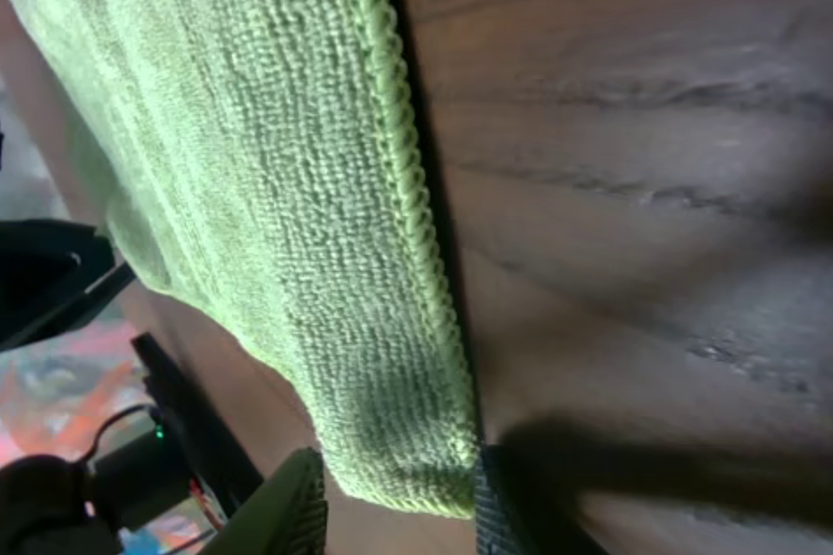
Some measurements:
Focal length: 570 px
[request] Left of the end effector or right of it, where's the cloth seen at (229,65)?
[reply] left
[request] How far to go forward till I'm level with the cloth? Answer in millimetres. Just the number.
[reply] 9
[request] I'd like to know the vertical offset, gripper frame, from my fingers' line to the cloth. Answer in millimetres. Just the number. Count up as positive.
[reply] +66
